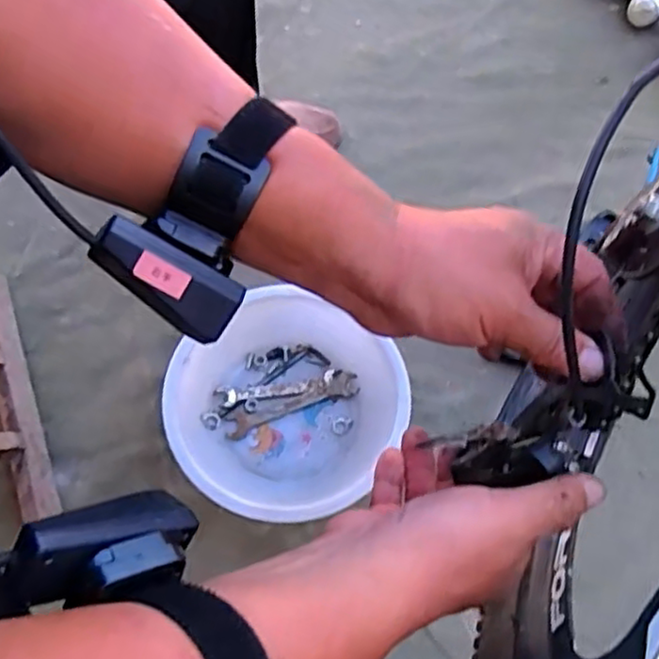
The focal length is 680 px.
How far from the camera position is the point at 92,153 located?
29.8 centimetres

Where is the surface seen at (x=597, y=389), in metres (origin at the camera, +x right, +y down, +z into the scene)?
(0.126, 0.028, 0.321)

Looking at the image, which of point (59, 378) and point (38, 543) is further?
point (59, 378)

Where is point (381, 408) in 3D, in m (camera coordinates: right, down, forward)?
(0.060, 0.090, 0.781)

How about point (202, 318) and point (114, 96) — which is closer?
point (114, 96)

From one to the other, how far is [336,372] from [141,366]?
22.7 cm

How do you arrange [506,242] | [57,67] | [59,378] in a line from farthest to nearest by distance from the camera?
[59,378], [506,242], [57,67]

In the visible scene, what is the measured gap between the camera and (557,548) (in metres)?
0.430

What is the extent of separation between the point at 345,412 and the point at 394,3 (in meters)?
0.670

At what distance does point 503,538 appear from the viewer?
29.5cm

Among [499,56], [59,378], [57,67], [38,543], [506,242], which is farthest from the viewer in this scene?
[499,56]

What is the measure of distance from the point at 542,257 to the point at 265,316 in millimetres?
481

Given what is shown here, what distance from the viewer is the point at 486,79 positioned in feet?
3.250

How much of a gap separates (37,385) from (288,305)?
0.989 feet

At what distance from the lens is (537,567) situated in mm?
423

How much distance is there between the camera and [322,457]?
30.03 inches

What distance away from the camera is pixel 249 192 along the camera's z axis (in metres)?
0.300

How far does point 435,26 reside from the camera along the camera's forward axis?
1040mm

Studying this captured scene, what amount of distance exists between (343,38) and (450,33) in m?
0.163

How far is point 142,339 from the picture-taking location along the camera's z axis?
2.615ft

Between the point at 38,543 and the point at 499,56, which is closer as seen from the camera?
the point at 38,543

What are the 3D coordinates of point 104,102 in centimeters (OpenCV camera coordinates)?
(-9.5, -9.6, 28.6)

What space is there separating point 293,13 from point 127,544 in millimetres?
983
